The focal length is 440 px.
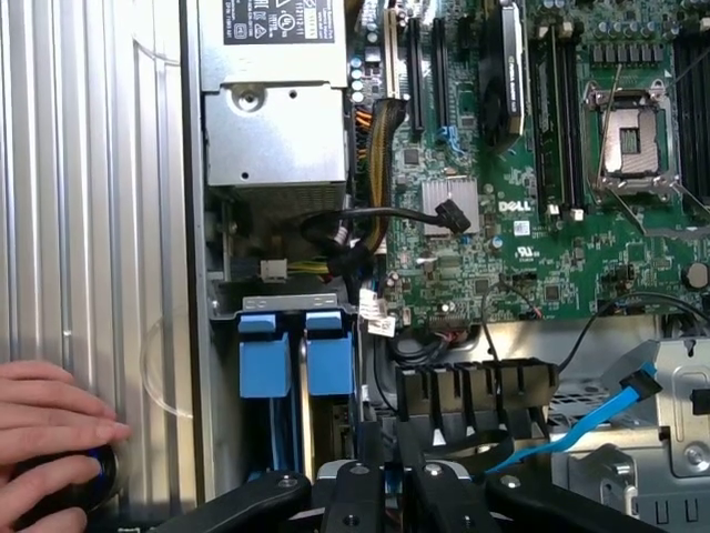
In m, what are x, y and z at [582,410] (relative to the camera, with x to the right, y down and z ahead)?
(0.168, 0.102, 0.318)

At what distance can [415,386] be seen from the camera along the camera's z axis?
27.3cm

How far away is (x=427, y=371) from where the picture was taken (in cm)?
28.2

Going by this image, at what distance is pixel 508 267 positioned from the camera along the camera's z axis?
35.4 centimetres

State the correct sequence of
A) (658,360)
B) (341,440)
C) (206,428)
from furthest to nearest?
1. (658,360)
2. (341,440)
3. (206,428)

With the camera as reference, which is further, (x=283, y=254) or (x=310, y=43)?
(x=283, y=254)

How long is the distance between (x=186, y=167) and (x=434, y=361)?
22.9 centimetres

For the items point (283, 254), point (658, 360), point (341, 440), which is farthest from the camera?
point (283, 254)

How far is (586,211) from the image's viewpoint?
0.35 metres

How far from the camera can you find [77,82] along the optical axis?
14.36 inches

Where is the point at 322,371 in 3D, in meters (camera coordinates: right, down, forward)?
(-0.015, 0.047, 0.207)

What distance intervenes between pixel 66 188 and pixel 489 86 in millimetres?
349

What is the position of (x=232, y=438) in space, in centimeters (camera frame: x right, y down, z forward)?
(-6.3, 8.6, 22.5)

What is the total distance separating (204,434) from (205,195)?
0.349 ft

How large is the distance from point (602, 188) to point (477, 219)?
11.3 cm

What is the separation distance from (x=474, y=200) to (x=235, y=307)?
20.7 centimetres

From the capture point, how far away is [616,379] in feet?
1.01

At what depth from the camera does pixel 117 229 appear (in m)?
0.36

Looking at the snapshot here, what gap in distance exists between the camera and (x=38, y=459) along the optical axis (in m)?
0.29

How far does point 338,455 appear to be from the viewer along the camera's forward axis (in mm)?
212

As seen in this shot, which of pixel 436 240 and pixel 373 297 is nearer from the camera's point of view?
pixel 373 297

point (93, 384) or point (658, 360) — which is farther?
point (93, 384)

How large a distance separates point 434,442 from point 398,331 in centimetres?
10.3
